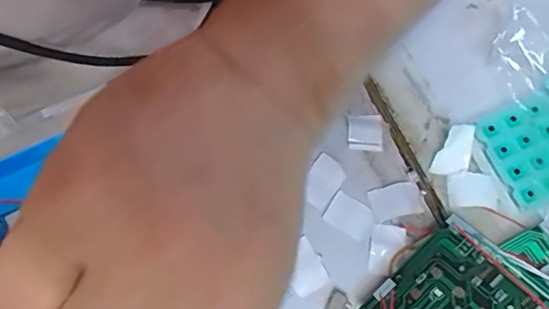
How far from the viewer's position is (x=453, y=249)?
0.767 ft

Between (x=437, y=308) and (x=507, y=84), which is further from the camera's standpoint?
(x=507, y=84)

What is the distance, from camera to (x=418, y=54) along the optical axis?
286mm

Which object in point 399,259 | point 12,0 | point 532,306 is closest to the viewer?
point 532,306

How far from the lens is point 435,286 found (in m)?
0.23

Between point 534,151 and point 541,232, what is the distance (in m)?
0.05

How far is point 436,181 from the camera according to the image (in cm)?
25.8

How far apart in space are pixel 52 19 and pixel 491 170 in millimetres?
250

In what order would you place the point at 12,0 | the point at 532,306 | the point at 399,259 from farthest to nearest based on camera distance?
the point at 399,259 > the point at 12,0 > the point at 532,306

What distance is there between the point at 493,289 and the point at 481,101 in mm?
110

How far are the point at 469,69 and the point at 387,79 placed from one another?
1.96 inches

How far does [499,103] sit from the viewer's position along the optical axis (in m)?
0.27

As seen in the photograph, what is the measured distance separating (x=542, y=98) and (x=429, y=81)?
0.209 feet

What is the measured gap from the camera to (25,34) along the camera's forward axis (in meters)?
0.25

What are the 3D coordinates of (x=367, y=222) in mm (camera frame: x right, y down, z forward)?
(55, 40, 264)

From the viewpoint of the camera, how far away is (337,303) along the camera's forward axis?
0.814 ft

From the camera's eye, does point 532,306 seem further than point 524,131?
No

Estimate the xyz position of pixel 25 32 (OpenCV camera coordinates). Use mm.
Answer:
(-127, -62, 248)

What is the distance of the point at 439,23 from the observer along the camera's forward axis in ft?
0.96

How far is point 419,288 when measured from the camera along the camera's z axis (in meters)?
0.23

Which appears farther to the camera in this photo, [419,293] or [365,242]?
[365,242]

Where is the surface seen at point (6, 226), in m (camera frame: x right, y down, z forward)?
(-0.139, 0.038, 0.244)

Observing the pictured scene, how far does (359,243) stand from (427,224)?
41mm
